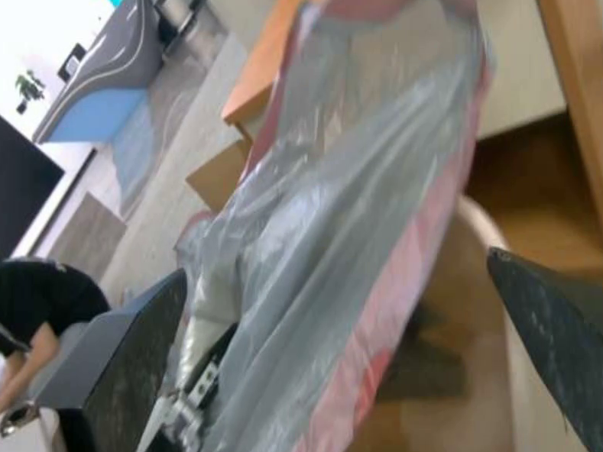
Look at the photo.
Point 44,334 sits 1.380 meters from the camera.
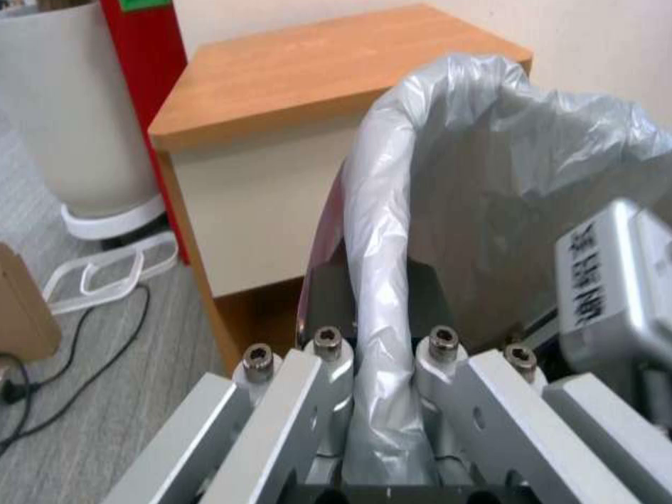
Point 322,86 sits 0.358 meters from the camera.
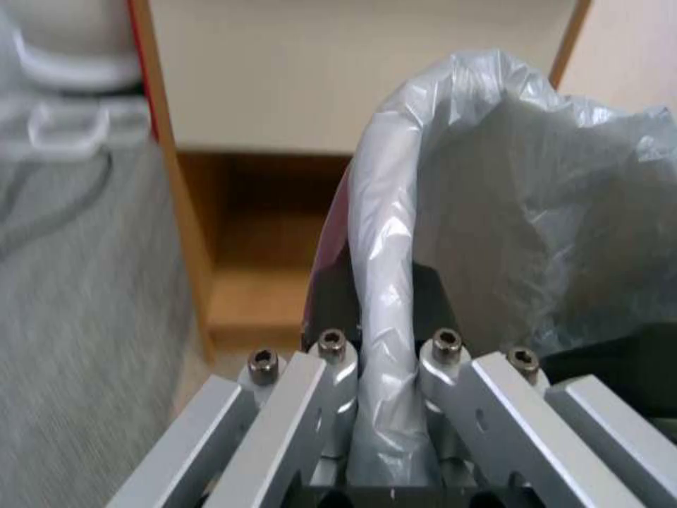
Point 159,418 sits 0.465 meters from the camera.
